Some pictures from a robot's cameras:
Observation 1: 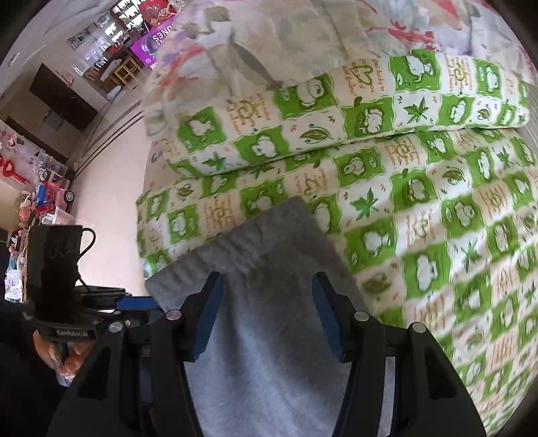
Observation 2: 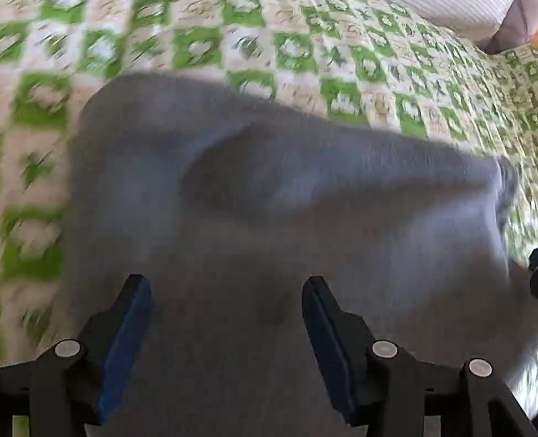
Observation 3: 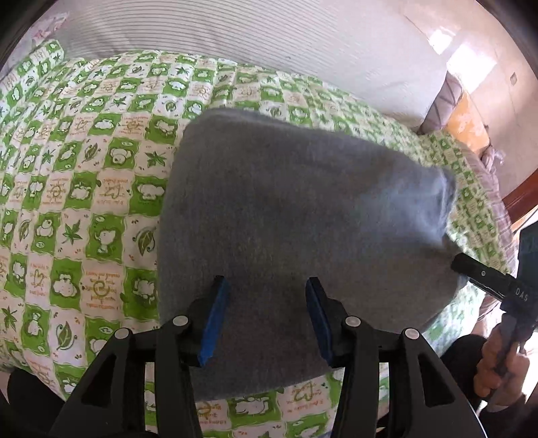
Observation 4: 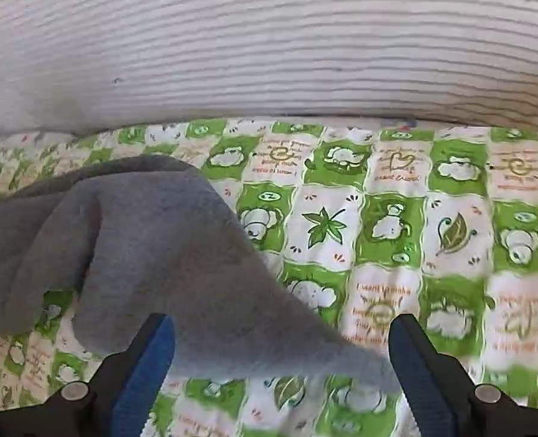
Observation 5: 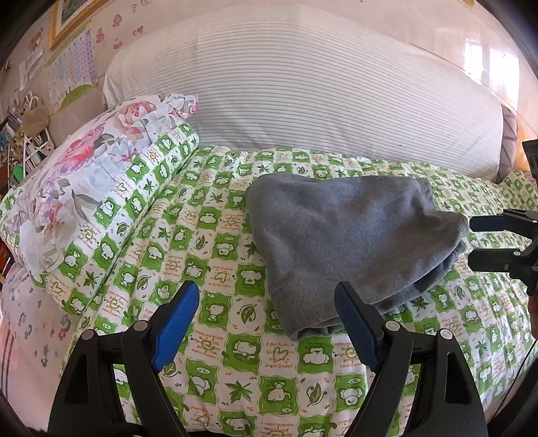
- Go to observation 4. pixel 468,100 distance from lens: 25 centimetres
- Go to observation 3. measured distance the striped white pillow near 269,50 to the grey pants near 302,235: 46 centimetres
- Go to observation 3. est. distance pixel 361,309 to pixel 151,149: 25 centimetres
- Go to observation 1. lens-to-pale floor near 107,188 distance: 135 centimetres
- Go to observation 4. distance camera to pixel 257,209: 23 centimetres
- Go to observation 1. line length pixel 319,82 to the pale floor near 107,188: 186 centimetres
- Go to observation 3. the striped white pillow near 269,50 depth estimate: 34 centimetres
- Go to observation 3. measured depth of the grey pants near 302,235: 14 centimetres
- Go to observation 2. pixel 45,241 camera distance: 15 centimetres
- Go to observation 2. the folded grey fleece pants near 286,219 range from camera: 15 centimetres
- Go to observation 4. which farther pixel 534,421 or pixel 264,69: Pixel 264,69
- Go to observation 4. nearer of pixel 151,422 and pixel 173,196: Pixel 151,422
